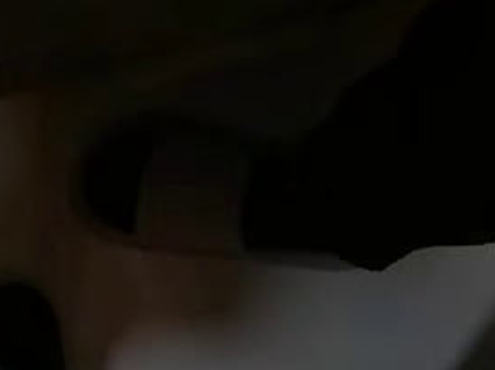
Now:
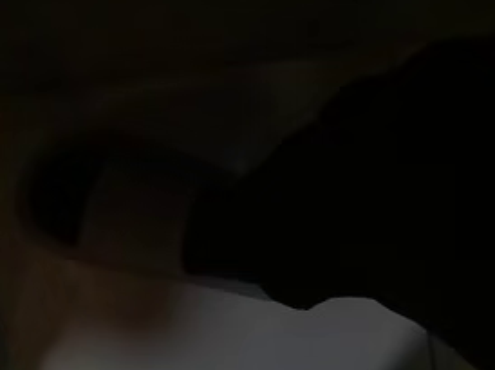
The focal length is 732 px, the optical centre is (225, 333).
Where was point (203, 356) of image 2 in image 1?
[273, 335]
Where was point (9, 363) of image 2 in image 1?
[78, 358]
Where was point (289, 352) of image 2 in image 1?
[363, 324]
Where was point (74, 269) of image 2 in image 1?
[134, 257]
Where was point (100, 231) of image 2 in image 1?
[157, 215]
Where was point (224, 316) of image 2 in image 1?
[292, 292]
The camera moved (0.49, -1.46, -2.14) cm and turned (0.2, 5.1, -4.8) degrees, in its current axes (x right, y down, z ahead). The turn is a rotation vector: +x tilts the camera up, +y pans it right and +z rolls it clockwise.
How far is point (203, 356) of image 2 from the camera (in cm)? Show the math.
In image 1: (273, 335)
Lens distortion: small
Without the rotation = (273, 335) rotated by (-0.2, -5.1, 4.8) degrees = (207, 339)
Parallax in y = 339 − 356 = -17 px
Pixels from centre = 339 − 333 = 6 px
Depth = (focal length × move down − pixels from centre × move ahead) / parallax = (732 × (-1.46) − 6 × (-2.14)) / (-17) = (-1068.72 − (-12.84)) / (-17) = -1055.88 / (-17) = 62.1 cm
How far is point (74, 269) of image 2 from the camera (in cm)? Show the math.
In image 1: (134, 257)
Lens distortion: small
Without the rotation = (134, 257) rotated by (-0.2, -5.1, 4.8) degrees = (74, 248)
Parallax in y = 248 − 269 = -21 px
Pixels from centre = 248 − 333 = -85 px
Depth = (focal length × move down − pixels from centre × move ahead) / parallax = (732 × (-1.46) − (-85) × (-2.14)) / (-21) = (-1068.72 − 181.9) / (-21) = -1250.62 / (-21) = 59.6 cm
